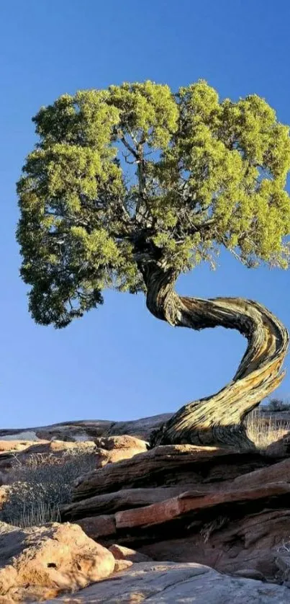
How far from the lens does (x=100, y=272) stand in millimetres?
20344

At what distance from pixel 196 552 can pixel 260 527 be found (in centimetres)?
92

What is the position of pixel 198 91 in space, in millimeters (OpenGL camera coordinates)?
(1532, 5955, -20281)

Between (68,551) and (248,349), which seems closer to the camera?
(68,551)

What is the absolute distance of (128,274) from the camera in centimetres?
2061

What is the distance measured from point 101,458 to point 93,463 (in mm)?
182

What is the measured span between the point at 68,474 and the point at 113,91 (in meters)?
11.3

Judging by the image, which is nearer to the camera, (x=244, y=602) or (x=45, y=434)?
(x=244, y=602)

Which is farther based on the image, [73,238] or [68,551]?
[73,238]

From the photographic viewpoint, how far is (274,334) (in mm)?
17484

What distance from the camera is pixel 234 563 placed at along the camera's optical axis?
8094 mm

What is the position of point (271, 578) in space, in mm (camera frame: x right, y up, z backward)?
(1269, -2765, -7156)

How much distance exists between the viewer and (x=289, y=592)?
19.8 feet

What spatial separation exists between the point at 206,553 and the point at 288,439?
353 centimetres

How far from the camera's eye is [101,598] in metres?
6.39

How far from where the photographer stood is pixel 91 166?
18469 millimetres

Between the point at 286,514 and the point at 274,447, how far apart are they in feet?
11.0

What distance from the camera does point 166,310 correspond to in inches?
734

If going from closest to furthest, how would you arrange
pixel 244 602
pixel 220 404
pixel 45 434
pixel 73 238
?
1. pixel 244 602
2. pixel 220 404
3. pixel 73 238
4. pixel 45 434

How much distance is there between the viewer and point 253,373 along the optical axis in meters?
16.4

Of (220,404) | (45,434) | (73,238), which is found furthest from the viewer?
(45,434)

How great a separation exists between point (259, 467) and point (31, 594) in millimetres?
5473

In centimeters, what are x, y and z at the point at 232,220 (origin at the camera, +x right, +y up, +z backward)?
(231, 215, -1883)
